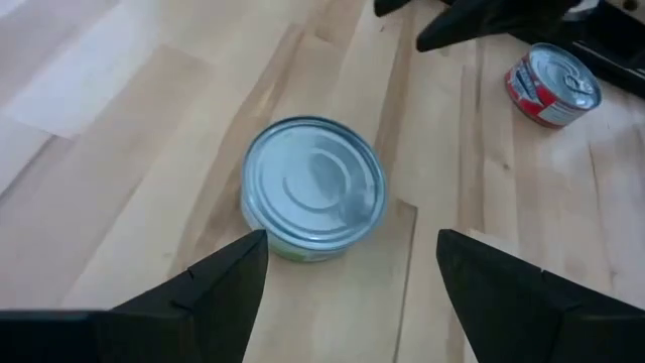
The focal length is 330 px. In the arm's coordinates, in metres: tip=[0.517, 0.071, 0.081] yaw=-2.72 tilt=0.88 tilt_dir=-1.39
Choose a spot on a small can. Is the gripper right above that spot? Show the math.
Small can: at (551, 84)
Spot straight below the gripper: (298, 291)
Gap right in the picture ≈ 0.230 m
Gap up in the picture ≈ 0.195 m
Picture right, in the arm's axes = (cos(yaw), sin(yaw)) = (cos(-2.72), sin(-2.72)) = (-0.912, -0.409)
Picture up, in the arm's axes = (-sin(yaw), cos(yaw)) = (0.409, -0.912)
Move = gap right × picture right + gap up × picture up = 0.230 × (-0.912, -0.409) + 0.195 × (0.409, -0.912) = (-0.130, -0.272) m
New position = tip + move = (0.517, 0.071) + (-0.130, -0.272) = (0.387, -0.201) m
Distance to move = √((-0.130)² + (-0.272)²) = 0.301 m
Lined up (within 0.02 m)? 0.301 ≥ 0.02, so no
